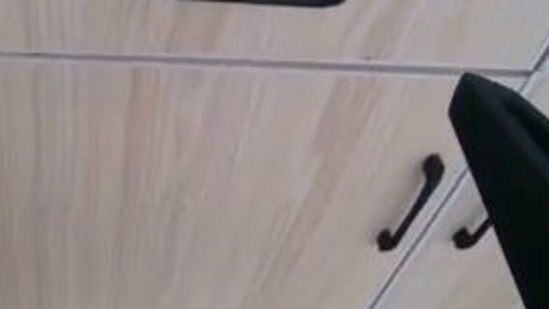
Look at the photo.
Prompt: the point at (306, 236) vs the point at (216, 96), which is further away
Response: the point at (306, 236)

Prompt: the point at (267, 283) vs the point at (301, 133), which is further away
Response: the point at (267, 283)

Prompt: the point at (369, 45) vs the point at (251, 188), which is further away
Response: the point at (251, 188)

Prompt: Is the point at (110, 230) at less than 300 millimeters from the camera?
Response: no

Prompt: If you measured straight from the point at (216, 96) to the point at (369, 45) with a ruler, what would you get?
Response: 111 millimeters

Prompt: Between the point at (110, 230) and the point at (267, 283), what's the distance?
Response: 213 millimeters

Prompt: Estimate how far the point at (306, 236) lies from the point at (251, 188) in the physical scene.
Response: 117 millimeters

